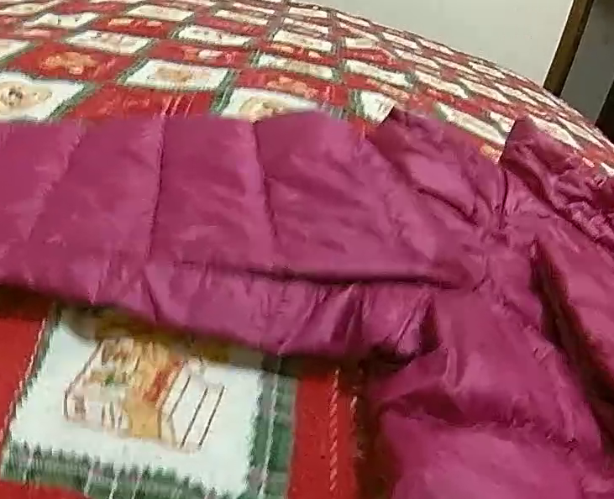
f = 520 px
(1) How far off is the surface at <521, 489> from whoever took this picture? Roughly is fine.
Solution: The distance between the lens and the surface at <521, 489> is 12 centimetres.
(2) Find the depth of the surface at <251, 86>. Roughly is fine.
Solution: The distance between the lens and the surface at <251, 86> is 40 centimetres.
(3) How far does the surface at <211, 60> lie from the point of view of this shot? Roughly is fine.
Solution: Measured from the camera, the surface at <211, 60> is 46 centimetres away.
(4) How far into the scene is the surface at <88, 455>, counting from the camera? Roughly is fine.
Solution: The surface at <88, 455> sits 12 centimetres from the camera.
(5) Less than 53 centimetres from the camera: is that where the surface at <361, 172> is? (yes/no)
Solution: yes
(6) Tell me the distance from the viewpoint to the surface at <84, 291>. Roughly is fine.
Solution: Measured from the camera, the surface at <84, 291> is 15 centimetres away.
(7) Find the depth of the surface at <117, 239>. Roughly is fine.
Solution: Seen from the camera, the surface at <117, 239> lies at a depth of 17 centimetres.
